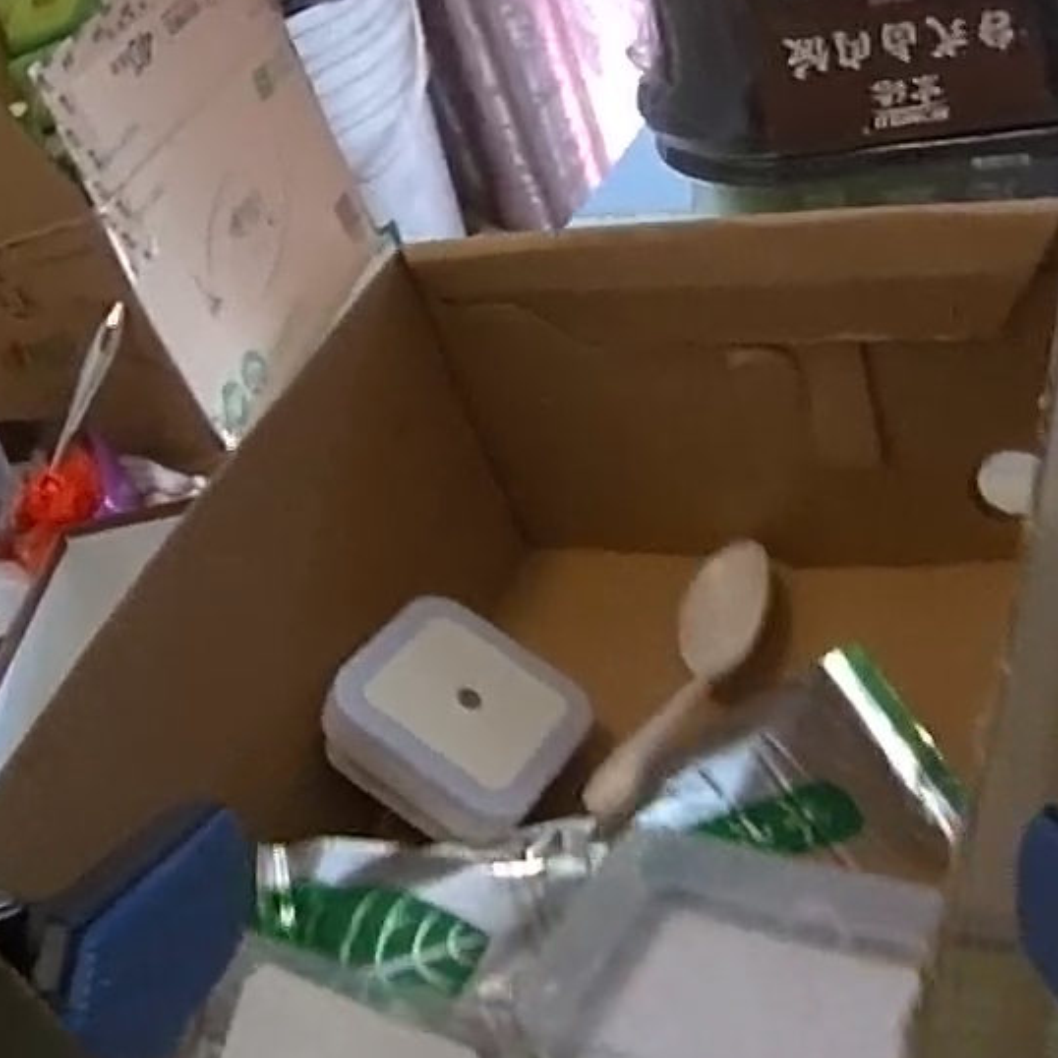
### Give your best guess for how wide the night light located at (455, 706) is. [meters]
0.067 m

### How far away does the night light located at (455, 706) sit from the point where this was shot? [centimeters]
40.6 cm

